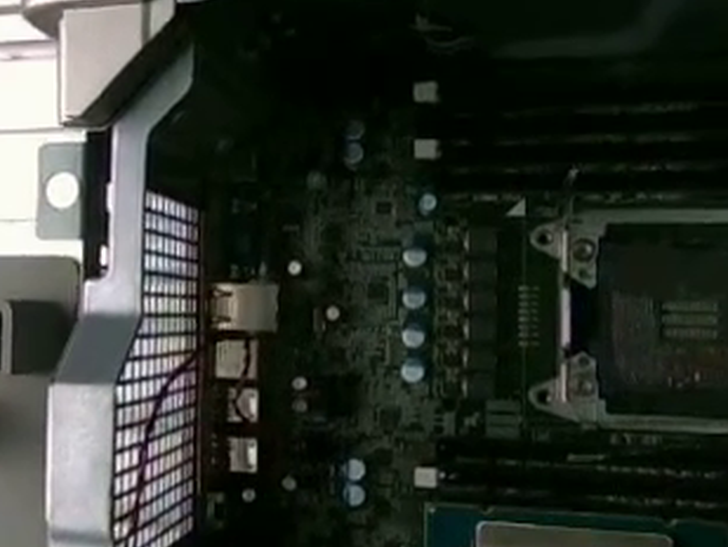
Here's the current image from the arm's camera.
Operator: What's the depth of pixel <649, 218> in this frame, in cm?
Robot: 30.1 cm from the camera.
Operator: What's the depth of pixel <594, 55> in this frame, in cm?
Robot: 30.4 cm from the camera.
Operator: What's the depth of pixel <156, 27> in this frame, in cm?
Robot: 19.0 cm from the camera.
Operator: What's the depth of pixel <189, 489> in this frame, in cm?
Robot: 27.4 cm from the camera.
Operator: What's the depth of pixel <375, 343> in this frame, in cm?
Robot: 30.8 cm from the camera.
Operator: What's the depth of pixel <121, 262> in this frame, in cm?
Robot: 20.0 cm from the camera.
